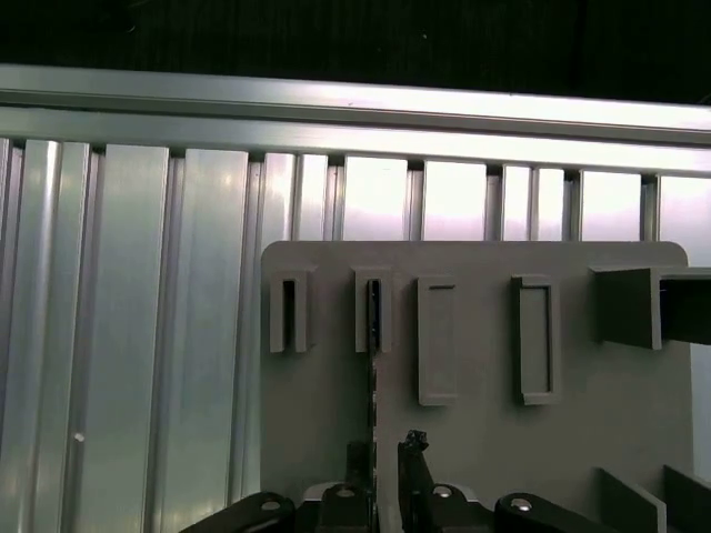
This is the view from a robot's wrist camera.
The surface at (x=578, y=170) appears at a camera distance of 9 in.
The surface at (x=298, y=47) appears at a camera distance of 40 in.
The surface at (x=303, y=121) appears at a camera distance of 9 in.
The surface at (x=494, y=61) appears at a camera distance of 41 in.
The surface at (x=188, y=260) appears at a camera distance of 8 in.
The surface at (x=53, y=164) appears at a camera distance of 8 in.
